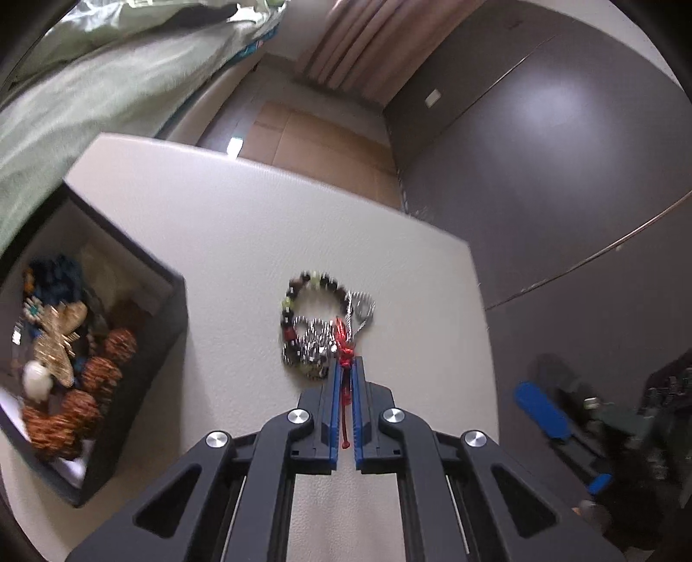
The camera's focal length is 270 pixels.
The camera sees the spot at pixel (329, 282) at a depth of 193 mm.
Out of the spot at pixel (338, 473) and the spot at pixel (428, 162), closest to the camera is the spot at pixel (338, 473).
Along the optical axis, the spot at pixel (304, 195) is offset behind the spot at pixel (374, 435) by 146 mm.
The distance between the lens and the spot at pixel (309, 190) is 223 mm.
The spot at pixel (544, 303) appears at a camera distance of 490 mm.
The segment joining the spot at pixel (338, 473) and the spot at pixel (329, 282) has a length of 134 mm.
